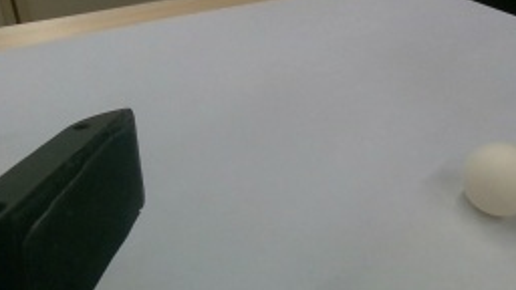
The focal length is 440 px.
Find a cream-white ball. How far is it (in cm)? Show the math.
Pixel: (500, 170)
Endpoints: (501, 143), (501, 216)
Size in pixels = 216 - 143 = 73 px
True size ≈ 3.8 cm
Depth = focal length × true size / size in pixels = 440 × 3.8 / 73 = 22.9 cm
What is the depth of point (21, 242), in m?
0.054
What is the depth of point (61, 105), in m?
0.293
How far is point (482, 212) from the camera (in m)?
0.246
